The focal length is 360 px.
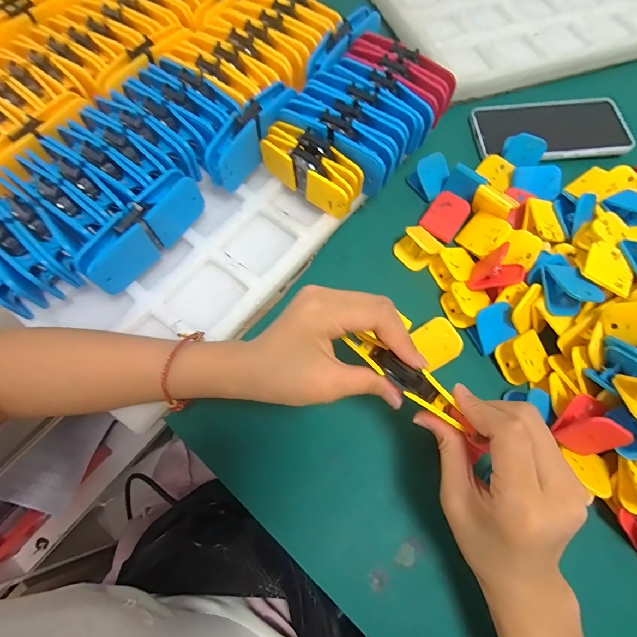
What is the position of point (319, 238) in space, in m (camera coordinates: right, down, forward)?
(0.001, -0.074, 0.335)

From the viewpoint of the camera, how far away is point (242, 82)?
0.349m

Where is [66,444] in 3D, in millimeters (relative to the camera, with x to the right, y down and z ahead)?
(-398, 199, 573)

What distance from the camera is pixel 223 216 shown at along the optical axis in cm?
34.6

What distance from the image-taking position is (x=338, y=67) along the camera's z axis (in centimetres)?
35.3

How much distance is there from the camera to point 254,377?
0.224m

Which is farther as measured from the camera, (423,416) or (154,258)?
(154,258)

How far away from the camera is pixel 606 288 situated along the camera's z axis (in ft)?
0.936

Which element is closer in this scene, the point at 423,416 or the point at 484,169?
the point at 423,416

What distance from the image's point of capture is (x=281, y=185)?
0.361 metres

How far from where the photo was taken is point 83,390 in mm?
241

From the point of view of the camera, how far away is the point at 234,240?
1.141 ft

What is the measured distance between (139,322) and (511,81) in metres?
0.486

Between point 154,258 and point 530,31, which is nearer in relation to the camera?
point 154,258

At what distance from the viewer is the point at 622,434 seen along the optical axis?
24.9 centimetres

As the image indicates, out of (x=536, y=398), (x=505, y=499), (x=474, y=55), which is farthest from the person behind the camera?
(x=474, y=55)

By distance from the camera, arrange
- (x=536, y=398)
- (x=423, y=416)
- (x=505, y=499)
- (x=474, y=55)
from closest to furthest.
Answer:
(x=505, y=499), (x=423, y=416), (x=536, y=398), (x=474, y=55)

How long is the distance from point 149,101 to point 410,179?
10.44 inches

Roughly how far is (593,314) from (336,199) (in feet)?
0.763

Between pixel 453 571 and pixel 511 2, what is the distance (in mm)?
662

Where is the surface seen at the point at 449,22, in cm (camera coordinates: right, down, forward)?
(16.7, -37.8, 46.1)

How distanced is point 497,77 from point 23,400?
548mm

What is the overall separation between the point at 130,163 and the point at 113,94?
0.274 feet
